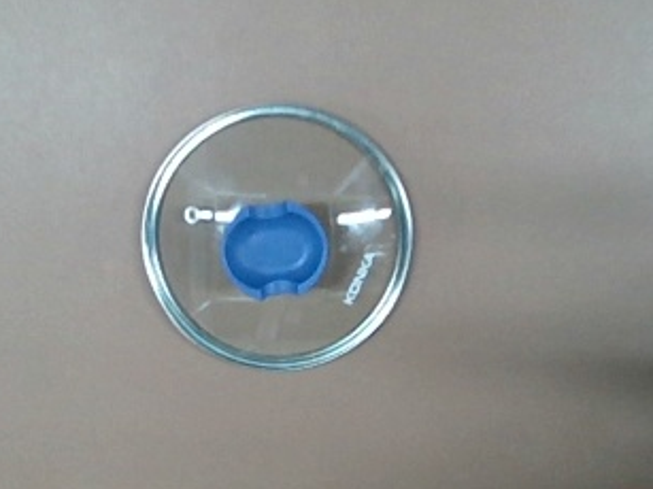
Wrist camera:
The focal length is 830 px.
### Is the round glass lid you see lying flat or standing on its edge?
The glass lid is lying flat on the surface.

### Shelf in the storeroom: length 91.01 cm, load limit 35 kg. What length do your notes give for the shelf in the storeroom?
91.01 cm

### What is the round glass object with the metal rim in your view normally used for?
Covering a pot or pan

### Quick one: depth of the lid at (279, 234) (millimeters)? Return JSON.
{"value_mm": 475}

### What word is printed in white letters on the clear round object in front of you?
KONKA

